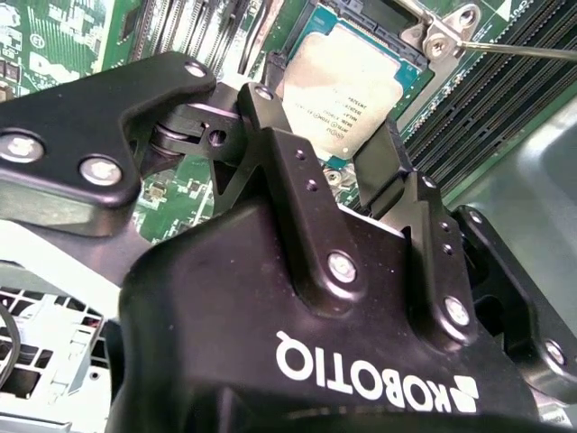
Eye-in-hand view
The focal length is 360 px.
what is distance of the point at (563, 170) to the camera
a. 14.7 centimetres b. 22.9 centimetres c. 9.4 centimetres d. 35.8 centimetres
a
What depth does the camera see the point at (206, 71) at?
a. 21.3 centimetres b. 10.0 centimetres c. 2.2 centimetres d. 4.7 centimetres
b
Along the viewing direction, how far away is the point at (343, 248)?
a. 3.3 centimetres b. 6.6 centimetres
b
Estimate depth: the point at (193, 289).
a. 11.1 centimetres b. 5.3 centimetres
b
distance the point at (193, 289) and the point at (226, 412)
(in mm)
17 millimetres
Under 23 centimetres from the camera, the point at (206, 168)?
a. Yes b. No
a
